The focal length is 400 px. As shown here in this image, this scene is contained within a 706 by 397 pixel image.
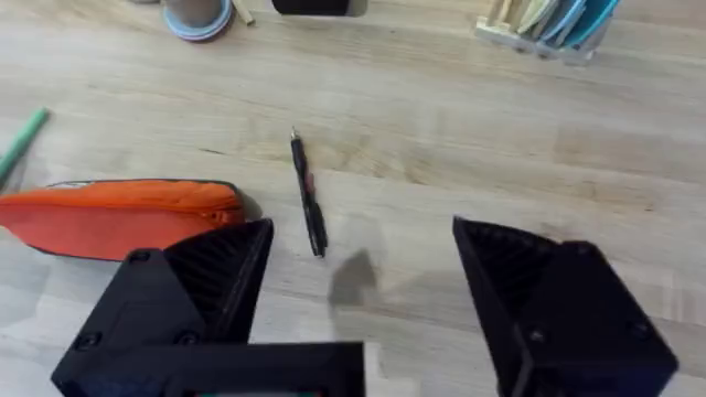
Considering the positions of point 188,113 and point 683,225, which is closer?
point 683,225

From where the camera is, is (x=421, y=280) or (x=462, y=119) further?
(x=462, y=119)

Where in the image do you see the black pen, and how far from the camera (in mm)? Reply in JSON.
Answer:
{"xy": [310, 199], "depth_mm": 420}

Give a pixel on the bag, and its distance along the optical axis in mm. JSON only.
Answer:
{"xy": [122, 215], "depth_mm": 353}

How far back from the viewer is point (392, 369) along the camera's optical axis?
14.99 inches

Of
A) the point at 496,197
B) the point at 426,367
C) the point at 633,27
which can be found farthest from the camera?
the point at 633,27

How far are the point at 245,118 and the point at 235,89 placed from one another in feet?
0.13

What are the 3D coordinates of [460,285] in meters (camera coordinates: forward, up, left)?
(0.395, -0.090, -0.100)

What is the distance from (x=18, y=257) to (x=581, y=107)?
0.62 meters

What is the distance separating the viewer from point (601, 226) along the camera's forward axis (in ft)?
1.31

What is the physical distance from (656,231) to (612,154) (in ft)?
0.28

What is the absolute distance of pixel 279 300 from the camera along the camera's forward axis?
40.3cm

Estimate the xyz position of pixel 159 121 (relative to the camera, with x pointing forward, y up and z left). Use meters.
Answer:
(0.461, 0.081, 0.227)

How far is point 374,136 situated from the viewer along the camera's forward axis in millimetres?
439

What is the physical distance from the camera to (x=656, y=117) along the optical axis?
42.2 centimetres

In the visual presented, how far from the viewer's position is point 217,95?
0.46 metres

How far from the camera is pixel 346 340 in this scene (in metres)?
0.39

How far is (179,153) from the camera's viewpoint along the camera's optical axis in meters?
0.45

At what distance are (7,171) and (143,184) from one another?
0.686ft
